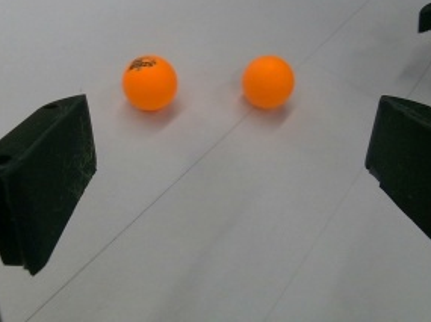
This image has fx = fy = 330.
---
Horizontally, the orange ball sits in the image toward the left.
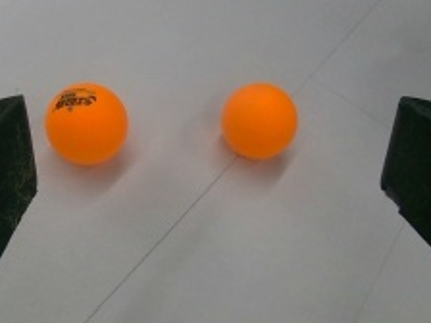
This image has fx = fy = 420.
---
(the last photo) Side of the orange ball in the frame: left.
